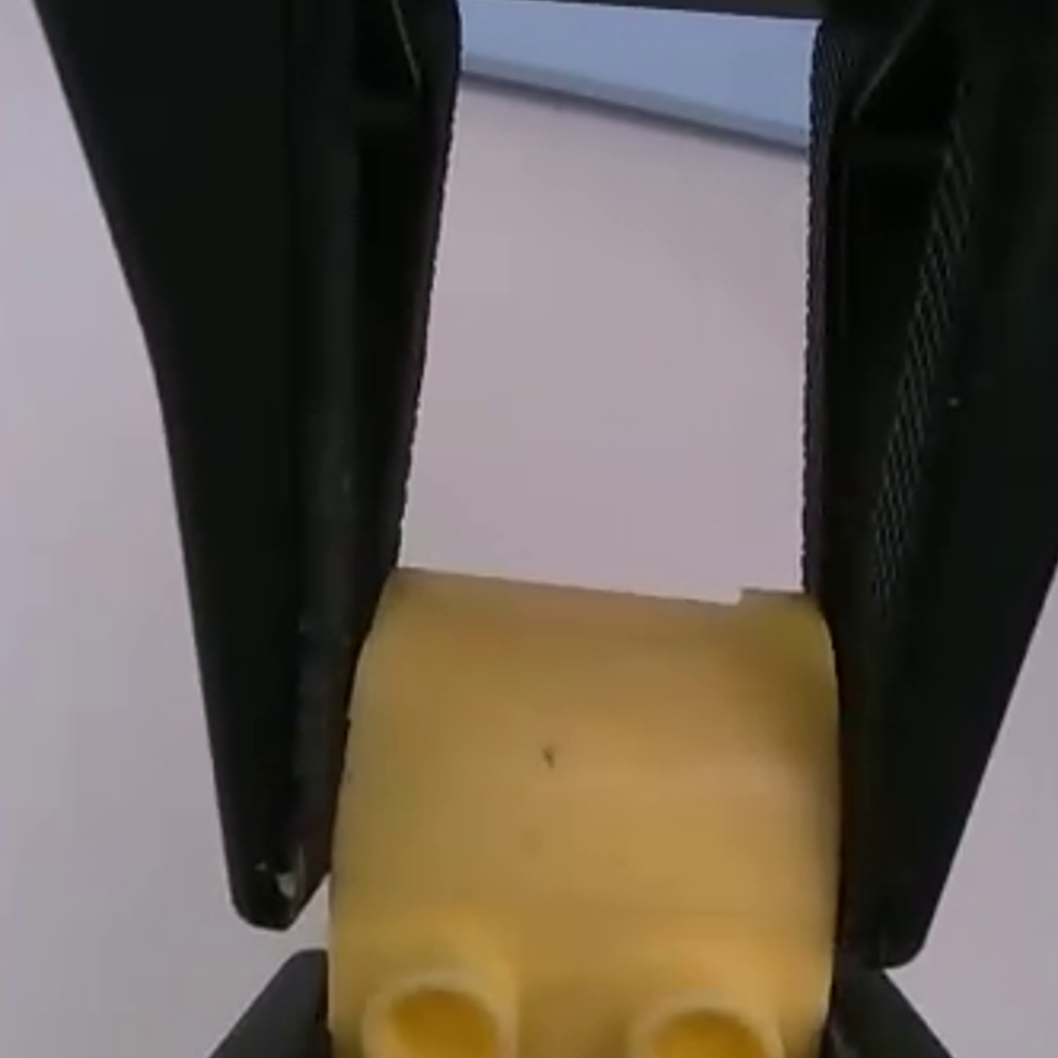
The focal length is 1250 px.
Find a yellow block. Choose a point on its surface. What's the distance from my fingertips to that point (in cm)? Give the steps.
Where the fingertips would meet: pixel (553, 1018), depth: about 9.5 cm
Yellow block: pixel (584, 795), depth: about 7.7 cm
Forward = object depth - fingertip depth = 7.7 - 9.5 = -1.8 cm
Right of the fingertips: about 0.2 cm
Down from the fingertips: about -2.0 cm
Straight-line distance = sqrt(forward^2 + right^2 + down^2) = sqrt((-1.8)^2 + 0.2^2 + (-2.0)^2) = 2.7 cm
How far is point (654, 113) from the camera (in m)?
0.485
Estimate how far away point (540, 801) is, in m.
0.077
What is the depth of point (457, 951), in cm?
7.7
